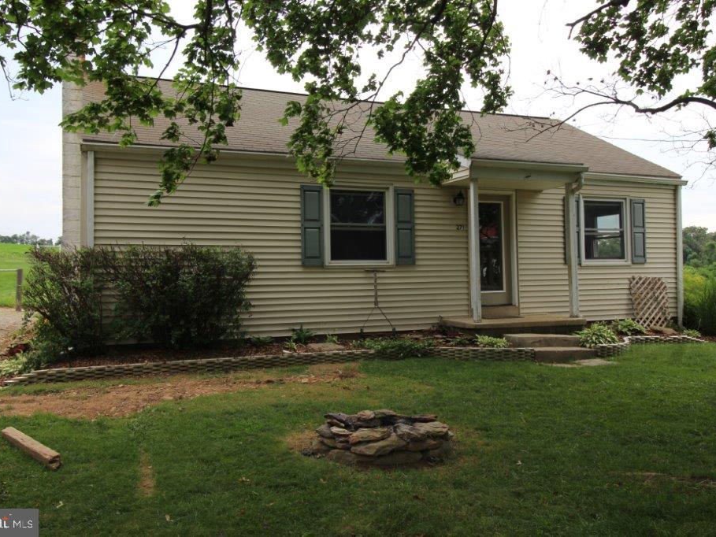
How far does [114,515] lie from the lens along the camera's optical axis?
2.95 meters

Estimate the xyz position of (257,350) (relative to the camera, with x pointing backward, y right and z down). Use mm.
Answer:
(-8169, -1559, 1271)

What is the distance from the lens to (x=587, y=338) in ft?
28.0

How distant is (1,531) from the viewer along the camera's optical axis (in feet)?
9.27

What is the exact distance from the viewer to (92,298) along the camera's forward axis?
7.31 m

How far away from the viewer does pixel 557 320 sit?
9.45 meters

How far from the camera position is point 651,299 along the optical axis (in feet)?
37.1

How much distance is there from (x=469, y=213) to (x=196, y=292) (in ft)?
16.1

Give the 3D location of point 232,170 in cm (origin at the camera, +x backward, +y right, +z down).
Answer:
(-872, -207, -162)

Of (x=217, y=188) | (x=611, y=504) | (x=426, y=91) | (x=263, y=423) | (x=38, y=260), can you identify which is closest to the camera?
(x=611, y=504)

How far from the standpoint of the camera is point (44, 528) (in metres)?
2.78

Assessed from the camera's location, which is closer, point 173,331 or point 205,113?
point 205,113

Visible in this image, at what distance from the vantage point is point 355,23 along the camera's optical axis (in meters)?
5.49

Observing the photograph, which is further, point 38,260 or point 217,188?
point 217,188

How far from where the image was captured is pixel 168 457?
380cm

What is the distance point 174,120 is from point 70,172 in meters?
1.88

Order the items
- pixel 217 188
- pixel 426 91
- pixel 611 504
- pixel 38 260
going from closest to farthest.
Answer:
pixel 611 504 → pixel 426 91 → pixel 38 260 → pixel 217 188

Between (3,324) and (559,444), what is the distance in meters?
12.6

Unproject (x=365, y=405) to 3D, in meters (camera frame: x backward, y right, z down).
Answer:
(-5.21, 0.08, 1.34)

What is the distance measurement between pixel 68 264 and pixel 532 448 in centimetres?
632

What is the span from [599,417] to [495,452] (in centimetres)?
157

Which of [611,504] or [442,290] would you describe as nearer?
[611,504]

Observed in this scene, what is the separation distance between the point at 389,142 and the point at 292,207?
3.43m
